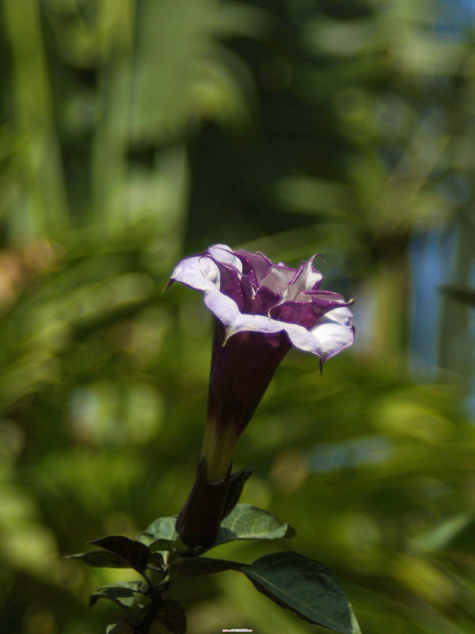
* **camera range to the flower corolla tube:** 0.595m
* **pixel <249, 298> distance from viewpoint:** 0.585m
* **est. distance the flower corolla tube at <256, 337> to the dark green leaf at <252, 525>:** 0.119m
